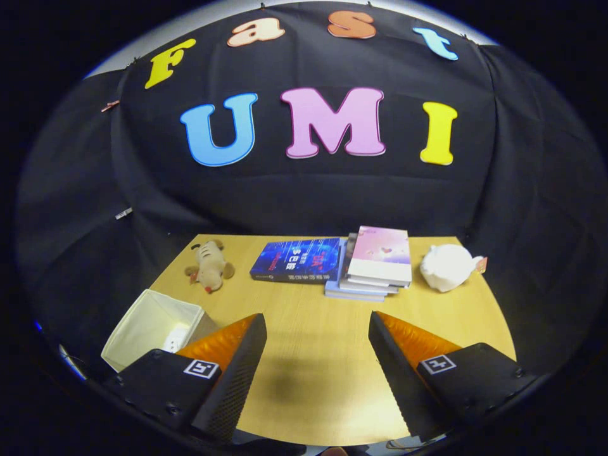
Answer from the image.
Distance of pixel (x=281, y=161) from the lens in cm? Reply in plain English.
In this image, the depth of pixel (x=281, y=161) is roughly 76 cm.
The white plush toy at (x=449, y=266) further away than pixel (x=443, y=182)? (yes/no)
no
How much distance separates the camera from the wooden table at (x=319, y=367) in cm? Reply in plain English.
From the lens, the wooden table at (x=319, y=367) is about 33 cm away.
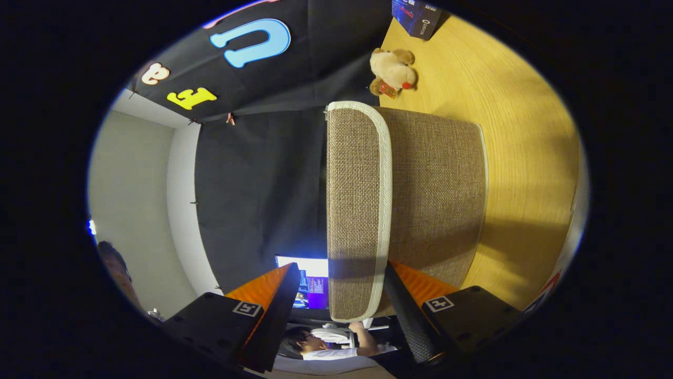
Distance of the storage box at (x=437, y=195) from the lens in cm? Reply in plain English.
In this image, the depth of the storage box at (x=437, y=195) is roughly 14 cm.
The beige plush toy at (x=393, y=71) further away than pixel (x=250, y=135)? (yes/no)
no
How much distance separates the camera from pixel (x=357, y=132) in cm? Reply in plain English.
From the lens, pixel (x=357, y=132) is about 11 cm away.
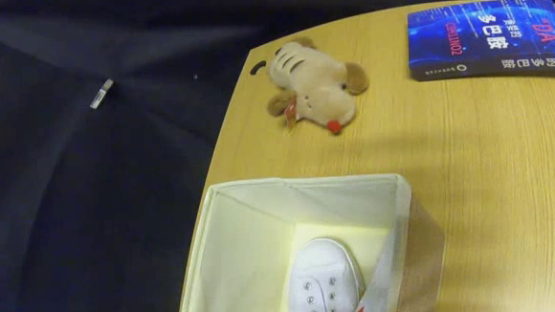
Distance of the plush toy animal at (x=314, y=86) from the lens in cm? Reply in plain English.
In this image, the depth of the plush toy animal at (x=314, y=86) is roughly 47 cm.
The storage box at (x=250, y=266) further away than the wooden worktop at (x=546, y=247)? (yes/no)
yes
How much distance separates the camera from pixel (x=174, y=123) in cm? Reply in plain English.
From the lens, pixel (x=174, y=123) is about 108 cm away.
